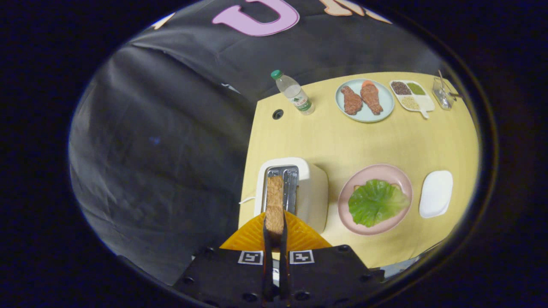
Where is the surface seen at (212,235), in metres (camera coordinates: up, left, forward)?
(-0.532, 0.400, 0.665)

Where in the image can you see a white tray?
(436, 193)

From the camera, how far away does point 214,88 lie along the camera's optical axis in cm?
62.4

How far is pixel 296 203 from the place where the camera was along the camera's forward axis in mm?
230

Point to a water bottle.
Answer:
(296, 93)

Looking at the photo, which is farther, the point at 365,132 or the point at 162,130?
the point at 162,130

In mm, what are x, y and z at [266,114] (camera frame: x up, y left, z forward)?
(245, 53, 637)

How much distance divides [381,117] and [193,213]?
93.9 centimetres

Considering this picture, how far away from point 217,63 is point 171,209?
0.86 meters

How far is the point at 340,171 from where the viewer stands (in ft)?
1.24

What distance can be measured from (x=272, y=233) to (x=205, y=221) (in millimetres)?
756

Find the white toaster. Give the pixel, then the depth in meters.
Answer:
(299, 188), 0.239 meters

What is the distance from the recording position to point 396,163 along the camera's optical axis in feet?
0.94

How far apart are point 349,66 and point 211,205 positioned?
1.10m

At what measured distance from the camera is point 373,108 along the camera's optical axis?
34.8cm

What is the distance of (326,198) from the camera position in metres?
0.35

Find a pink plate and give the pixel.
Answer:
(400,179)

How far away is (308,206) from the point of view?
0.22 metres

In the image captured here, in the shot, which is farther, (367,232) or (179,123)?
(179,123)

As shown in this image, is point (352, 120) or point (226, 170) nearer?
point (352, 120)

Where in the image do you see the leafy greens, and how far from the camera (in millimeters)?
(376,202), 271 millimeters

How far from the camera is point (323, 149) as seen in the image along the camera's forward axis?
1.406 ft

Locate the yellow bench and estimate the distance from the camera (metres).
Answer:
[342,141], 0.400 metres
